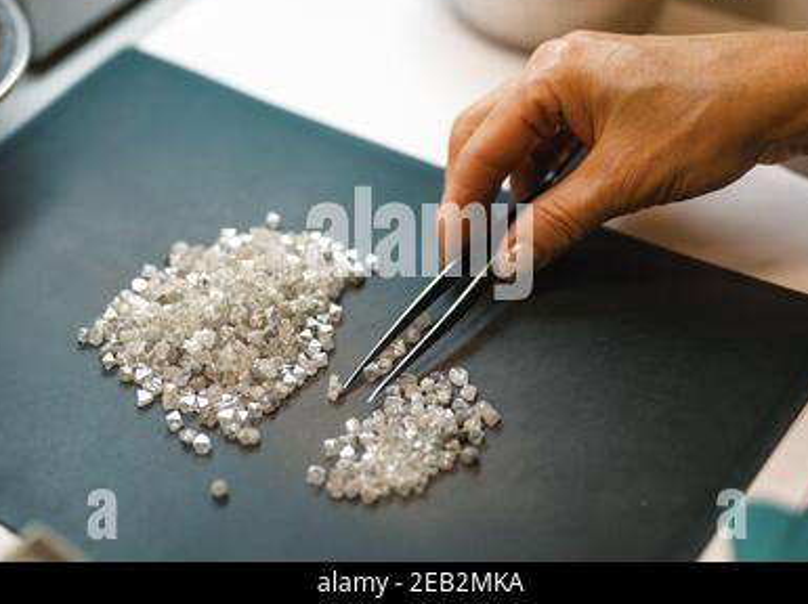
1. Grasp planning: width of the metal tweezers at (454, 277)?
Something like 1.5 cm.
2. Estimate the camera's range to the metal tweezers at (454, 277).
About 67.0 cm from the camera.
